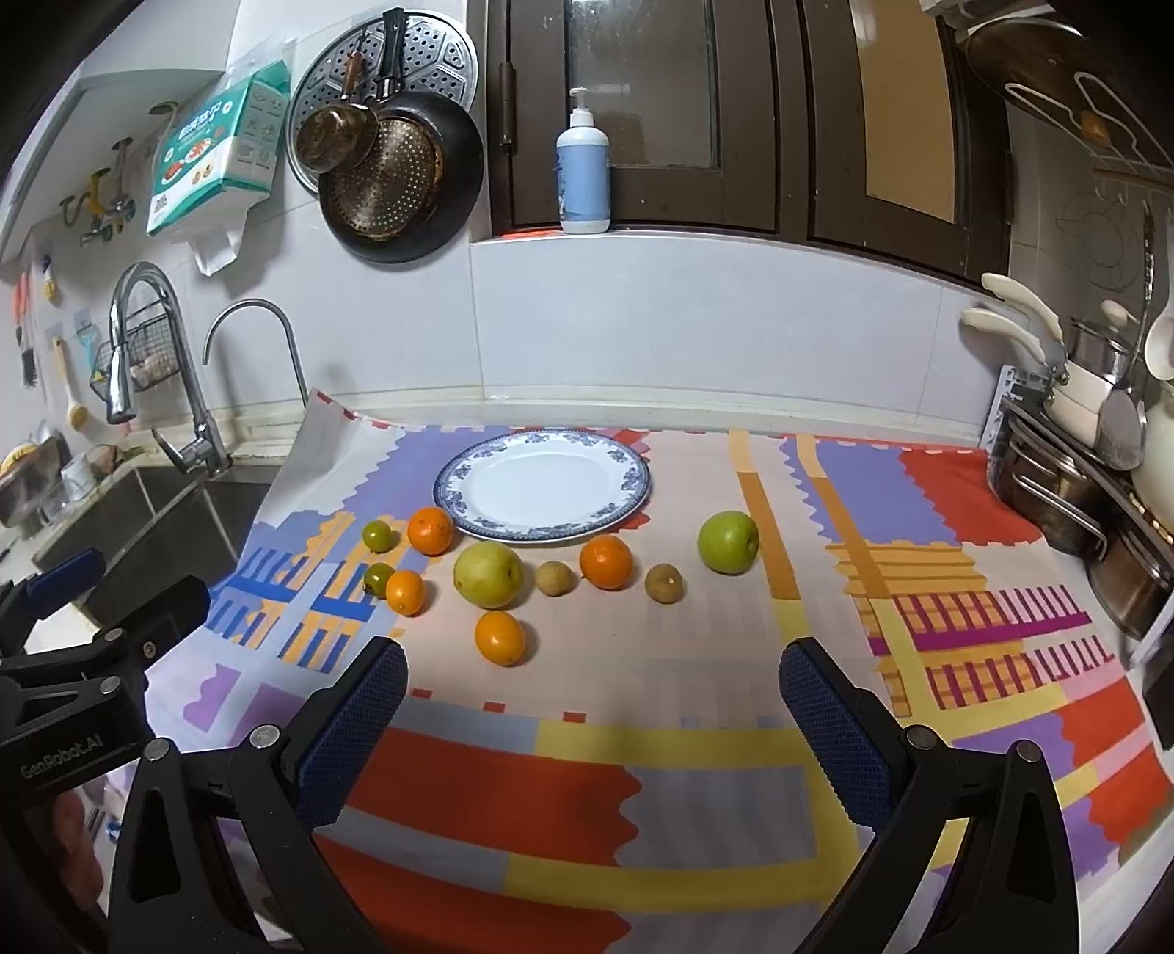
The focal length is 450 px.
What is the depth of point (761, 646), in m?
0.288
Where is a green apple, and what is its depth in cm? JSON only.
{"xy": [727, 541], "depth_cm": 33.1}
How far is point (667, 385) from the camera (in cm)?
53.3
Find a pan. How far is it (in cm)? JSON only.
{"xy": [409, 197], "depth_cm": 38.7}
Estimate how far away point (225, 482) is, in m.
0.552
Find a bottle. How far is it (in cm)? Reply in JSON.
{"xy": [585, 150], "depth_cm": 38.5}
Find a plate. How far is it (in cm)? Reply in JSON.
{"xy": [552, 485], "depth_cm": 46.4}
